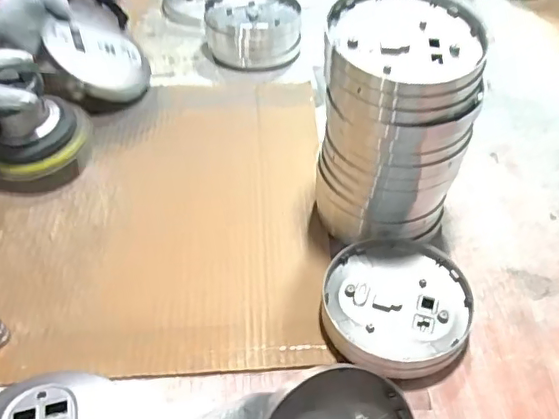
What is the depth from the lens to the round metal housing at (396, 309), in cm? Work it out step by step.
Edge pixels: (320, 309), (473, 309)
Physical size parallel to the image plane: about 14.4 cm
Size in the image = 473 - 320 = 153 px
Focal length: about 560 px
Distance from the camera = focal length * physical size / size in the image = 560 * 14.4 / 153 = 52.7 cm
